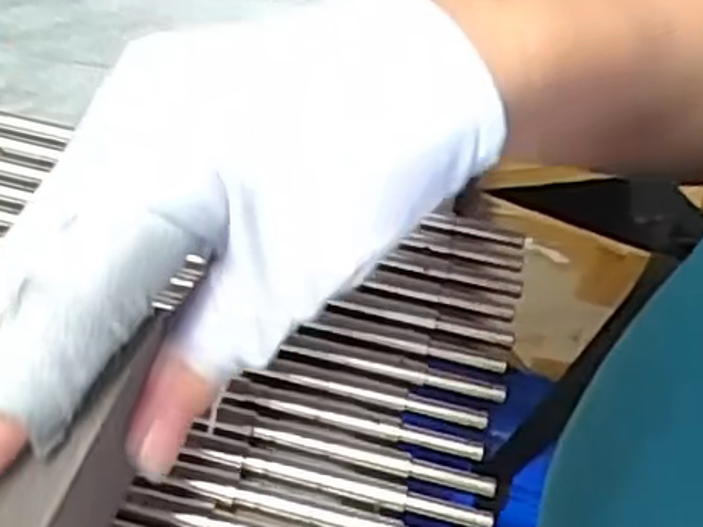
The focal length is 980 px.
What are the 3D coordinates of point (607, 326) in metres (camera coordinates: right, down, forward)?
(0.162, 0.040, 0.636)

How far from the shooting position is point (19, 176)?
324 millimetres

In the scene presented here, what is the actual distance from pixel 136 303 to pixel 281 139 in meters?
0.056

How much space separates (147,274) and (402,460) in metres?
0.121

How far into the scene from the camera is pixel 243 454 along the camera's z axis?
27.2 cm

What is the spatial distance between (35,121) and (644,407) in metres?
0.233

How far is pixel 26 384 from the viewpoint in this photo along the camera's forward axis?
0.170 meters

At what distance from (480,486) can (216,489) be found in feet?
0.239

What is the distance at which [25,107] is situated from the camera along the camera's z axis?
34.5 cm

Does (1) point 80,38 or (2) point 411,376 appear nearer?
(2) point 411,376

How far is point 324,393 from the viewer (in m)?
0.287

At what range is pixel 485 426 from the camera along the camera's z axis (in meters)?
0.287

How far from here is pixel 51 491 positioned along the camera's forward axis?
0.176m

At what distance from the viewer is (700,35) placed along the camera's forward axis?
0.271 meters

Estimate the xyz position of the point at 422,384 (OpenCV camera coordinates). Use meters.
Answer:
(0.021, 0.036, 0.294)

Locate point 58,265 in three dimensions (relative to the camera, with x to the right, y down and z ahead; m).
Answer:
(-0.054, 0.000, 0.179)

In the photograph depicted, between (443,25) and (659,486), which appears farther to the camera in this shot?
(443,25)

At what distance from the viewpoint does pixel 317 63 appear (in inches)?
9.03

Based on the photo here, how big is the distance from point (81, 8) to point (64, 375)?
248 millimetres

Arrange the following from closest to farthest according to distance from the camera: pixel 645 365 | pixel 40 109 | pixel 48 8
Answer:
1. pixel 645 365
2. pixel 40 109
3. pixel 48 8

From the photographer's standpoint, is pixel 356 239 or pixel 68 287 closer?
pixel 68 287

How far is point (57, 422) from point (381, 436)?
12.5 cm

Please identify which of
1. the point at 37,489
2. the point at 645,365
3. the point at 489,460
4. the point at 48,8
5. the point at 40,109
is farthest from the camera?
the point at 48,8
